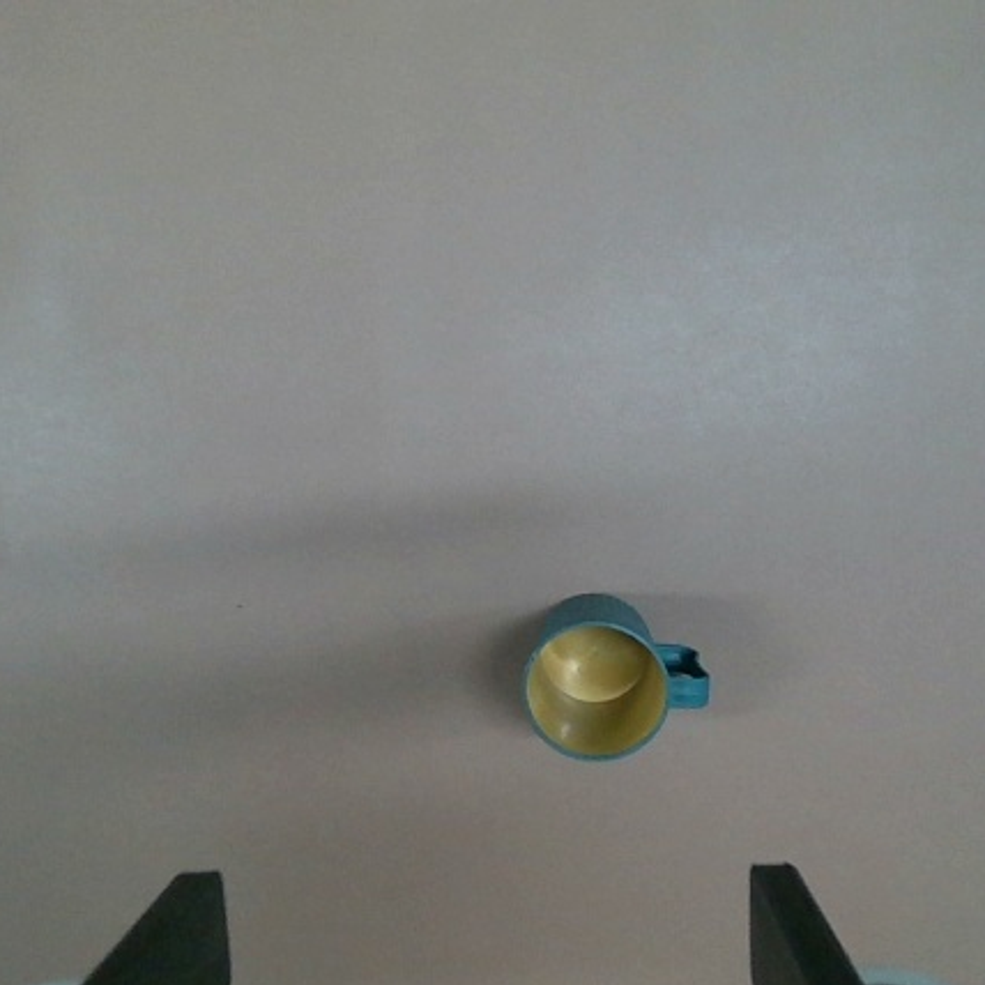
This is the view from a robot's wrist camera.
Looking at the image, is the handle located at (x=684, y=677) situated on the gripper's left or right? right
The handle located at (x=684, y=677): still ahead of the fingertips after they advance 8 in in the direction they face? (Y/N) Y
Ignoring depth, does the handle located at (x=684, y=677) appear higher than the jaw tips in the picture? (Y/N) Y
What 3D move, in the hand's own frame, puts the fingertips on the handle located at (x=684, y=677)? right: 3.8 in, then down: 2.3 in, then forward: 14.6 in
